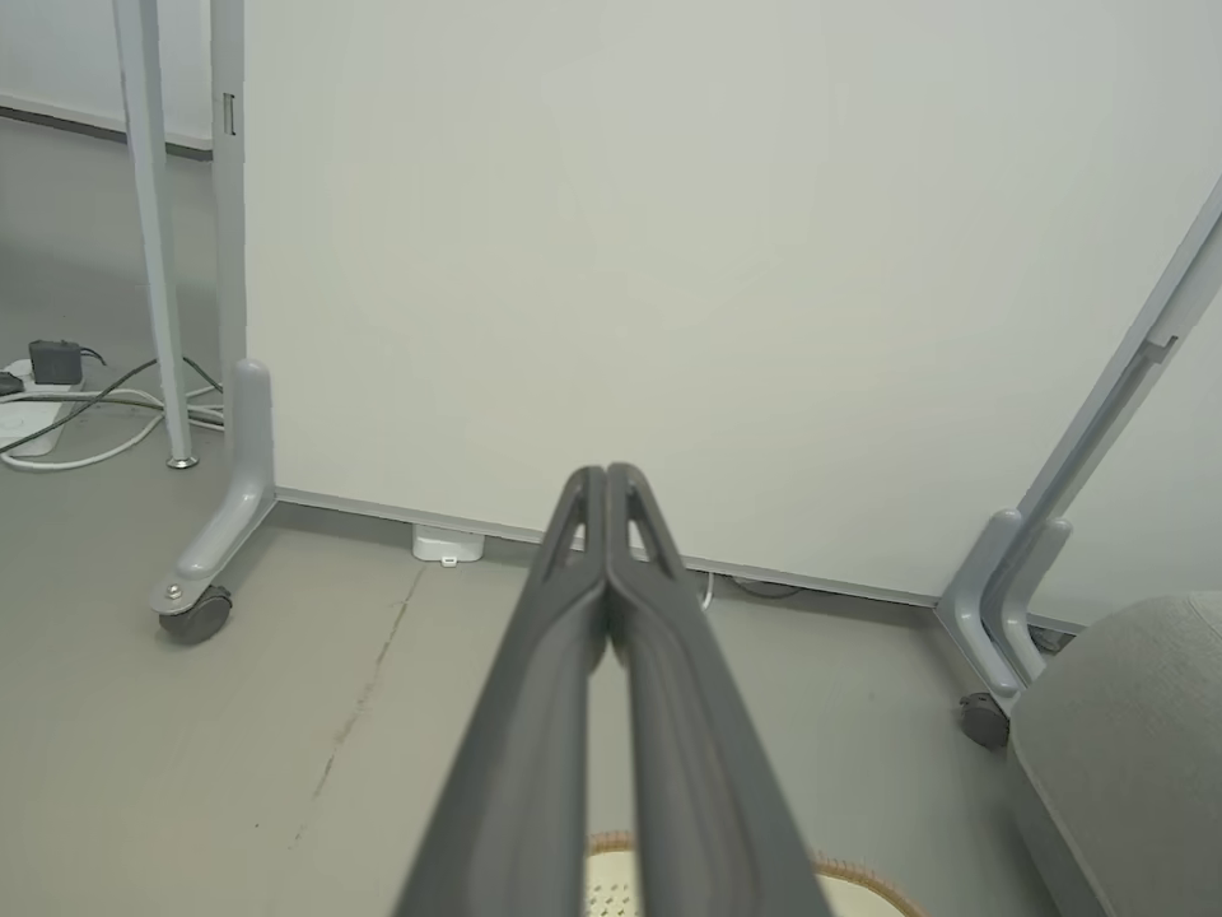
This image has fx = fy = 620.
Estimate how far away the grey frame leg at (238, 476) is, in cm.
66.4
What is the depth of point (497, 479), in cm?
76.4
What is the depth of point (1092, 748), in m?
0.533
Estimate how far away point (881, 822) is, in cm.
64.2
